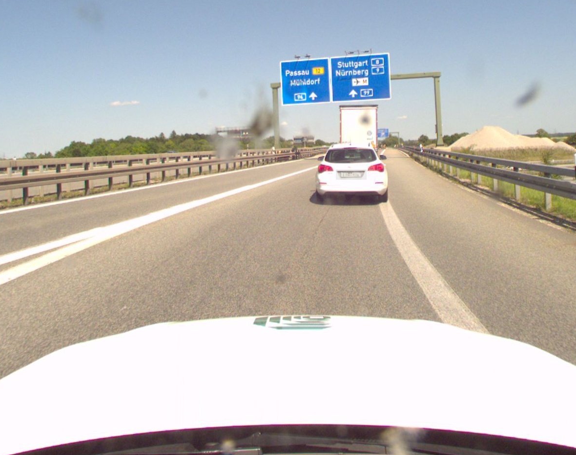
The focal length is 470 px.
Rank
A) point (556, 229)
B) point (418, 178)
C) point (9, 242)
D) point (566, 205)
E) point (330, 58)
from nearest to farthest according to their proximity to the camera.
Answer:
point (9, 242), point (556, 229), point (566, 205), point (418, 178), point (330, 58)

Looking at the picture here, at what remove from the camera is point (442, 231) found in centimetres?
811

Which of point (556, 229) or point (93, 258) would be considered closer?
point (93, 258)

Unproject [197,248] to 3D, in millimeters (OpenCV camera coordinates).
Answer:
(-1284, 270, 6932)

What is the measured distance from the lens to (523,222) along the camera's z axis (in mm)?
8959

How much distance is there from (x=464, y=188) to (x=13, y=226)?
41.8ft

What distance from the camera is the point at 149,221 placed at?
928 centimetres

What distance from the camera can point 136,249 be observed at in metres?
6.88

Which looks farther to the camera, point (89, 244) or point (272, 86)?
point (272, 86)

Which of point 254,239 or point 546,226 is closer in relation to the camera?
point 254,239

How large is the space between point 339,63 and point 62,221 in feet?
118

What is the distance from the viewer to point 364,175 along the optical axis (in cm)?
1057

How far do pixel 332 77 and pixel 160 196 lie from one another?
1222 inches

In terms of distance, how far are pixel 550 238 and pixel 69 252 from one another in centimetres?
712

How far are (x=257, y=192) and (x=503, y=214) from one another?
7291 millimetres

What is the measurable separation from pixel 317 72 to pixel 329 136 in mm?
12558

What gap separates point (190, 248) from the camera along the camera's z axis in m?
6.97

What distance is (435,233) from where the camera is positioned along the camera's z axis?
7.97 m

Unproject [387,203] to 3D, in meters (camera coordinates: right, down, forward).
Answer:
(2.36, -0.57, 11.26)

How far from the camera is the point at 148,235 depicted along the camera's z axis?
7899 mm

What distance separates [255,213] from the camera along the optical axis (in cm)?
1027

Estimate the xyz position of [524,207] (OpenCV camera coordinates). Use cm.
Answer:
(548, -48, 1104)

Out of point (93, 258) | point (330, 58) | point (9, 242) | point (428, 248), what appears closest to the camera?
point (93, 258)
